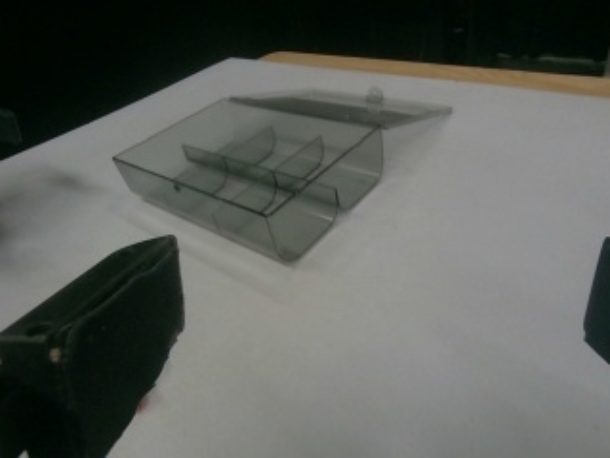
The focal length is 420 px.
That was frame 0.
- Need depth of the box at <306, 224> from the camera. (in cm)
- About 26.8 centimetres.
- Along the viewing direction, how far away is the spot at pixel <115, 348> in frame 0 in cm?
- About 6.7 centimetres.
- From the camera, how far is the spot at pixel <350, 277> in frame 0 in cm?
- About 25.2 centimetres.
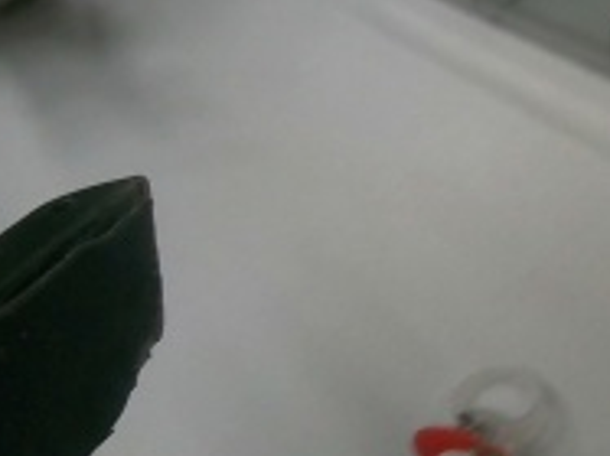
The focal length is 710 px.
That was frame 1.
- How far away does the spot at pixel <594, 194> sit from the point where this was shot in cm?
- About 18.1 centimetres.
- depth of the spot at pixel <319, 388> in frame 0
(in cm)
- About 19.9 centimetres.
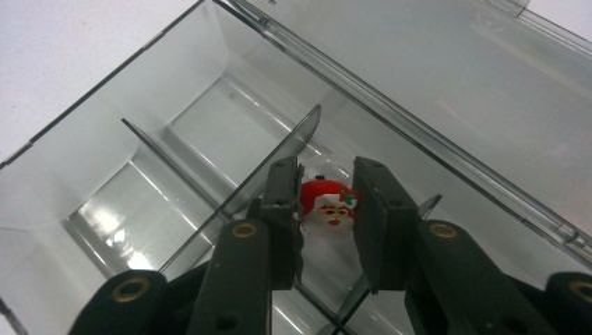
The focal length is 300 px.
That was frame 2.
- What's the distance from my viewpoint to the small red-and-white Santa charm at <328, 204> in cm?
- About 7.9 centimetres.
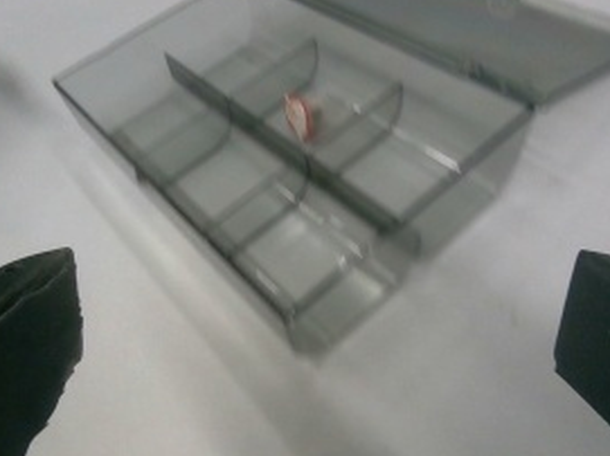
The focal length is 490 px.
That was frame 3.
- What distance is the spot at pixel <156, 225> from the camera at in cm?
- About 23.2 centimetres.
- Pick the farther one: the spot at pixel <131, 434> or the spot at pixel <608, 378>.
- The spot at pixel <131, 434>.
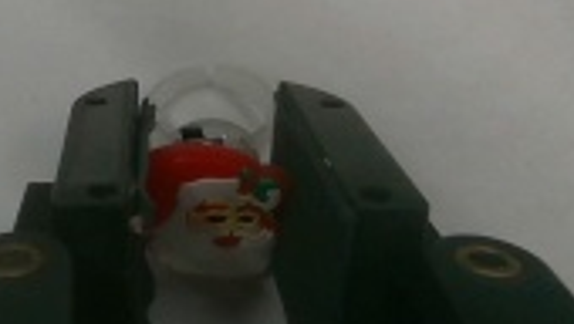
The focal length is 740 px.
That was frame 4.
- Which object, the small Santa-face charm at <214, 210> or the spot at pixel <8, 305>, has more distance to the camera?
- The small Santa-face charm at <214, 210>.
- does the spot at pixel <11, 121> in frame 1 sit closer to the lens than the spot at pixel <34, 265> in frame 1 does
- No.
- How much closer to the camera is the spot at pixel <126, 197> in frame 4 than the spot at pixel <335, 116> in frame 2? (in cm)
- 6.5 centimetres.
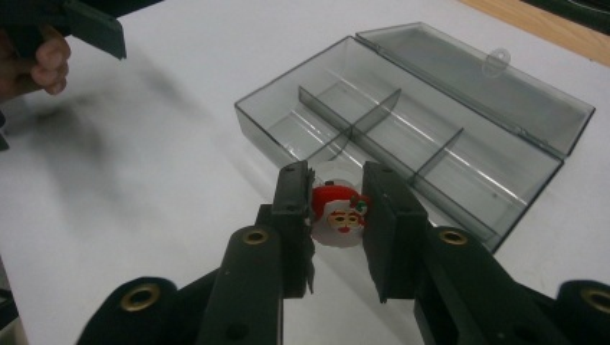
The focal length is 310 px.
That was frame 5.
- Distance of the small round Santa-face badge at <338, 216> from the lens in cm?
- About 9.1 centimetres.
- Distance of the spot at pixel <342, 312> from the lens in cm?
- About 18.8 centimetres.
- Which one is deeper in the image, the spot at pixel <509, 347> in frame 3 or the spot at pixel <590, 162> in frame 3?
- The spot at pixel <590, 162> in frame 3.
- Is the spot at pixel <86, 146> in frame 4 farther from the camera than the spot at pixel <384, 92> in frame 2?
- No.
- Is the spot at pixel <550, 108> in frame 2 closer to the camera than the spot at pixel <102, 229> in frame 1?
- No.
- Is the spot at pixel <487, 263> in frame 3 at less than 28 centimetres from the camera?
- Yes.
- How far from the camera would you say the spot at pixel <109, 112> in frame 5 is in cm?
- About 28.1 centimetres.
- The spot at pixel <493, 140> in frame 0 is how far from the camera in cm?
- About 33.8 centimetres.
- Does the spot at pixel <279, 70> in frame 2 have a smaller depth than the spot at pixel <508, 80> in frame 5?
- Yes.
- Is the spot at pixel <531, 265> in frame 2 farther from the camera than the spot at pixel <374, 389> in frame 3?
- No.
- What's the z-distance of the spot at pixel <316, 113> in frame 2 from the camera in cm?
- About 12.8 centimetres.
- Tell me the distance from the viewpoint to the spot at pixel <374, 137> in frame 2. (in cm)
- About 13.0 centimetres.
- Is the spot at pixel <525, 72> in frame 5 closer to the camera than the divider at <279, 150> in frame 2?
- No.
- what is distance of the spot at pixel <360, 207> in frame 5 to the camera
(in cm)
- About 9.0 centimetres.
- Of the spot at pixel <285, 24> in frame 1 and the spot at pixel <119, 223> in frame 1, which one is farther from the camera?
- The spot at pixel <285, 24> in frame 1.
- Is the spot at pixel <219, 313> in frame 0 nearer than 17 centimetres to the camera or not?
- No.
